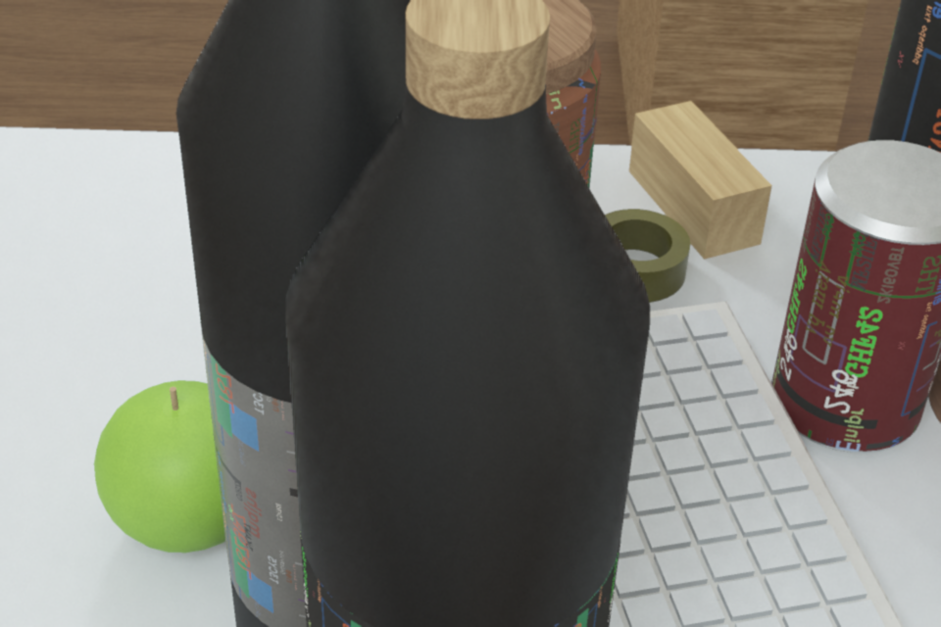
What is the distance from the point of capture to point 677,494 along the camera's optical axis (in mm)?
618

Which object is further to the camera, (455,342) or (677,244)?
(677,244)

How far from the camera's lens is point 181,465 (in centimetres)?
57.0

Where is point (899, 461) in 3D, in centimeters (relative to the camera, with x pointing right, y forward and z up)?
(18.3, 65.8, -6.3)

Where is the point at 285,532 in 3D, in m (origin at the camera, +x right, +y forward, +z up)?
(-0.059, 0.494, -0.070)

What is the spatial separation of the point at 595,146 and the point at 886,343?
0.848 ft

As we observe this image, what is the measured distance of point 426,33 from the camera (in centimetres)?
31.4

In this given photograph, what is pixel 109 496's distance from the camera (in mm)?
581

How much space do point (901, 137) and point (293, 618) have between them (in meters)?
0.372

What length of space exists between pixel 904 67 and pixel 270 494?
376 mm

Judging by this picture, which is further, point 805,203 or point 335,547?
point 805,203

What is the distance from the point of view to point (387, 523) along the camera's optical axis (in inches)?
14.36

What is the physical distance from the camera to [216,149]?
410 mm

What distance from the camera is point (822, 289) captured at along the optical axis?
0.615 metres

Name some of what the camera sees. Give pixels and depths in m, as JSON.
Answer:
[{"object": "block", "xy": [699, 179], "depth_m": 0.748}]

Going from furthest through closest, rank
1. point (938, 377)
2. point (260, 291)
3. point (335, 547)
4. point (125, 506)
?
point (938, 377) > point (125, 506) > point (260, 291) > point (335, 547)

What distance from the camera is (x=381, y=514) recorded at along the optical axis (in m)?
0.364

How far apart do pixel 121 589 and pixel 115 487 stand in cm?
4.6
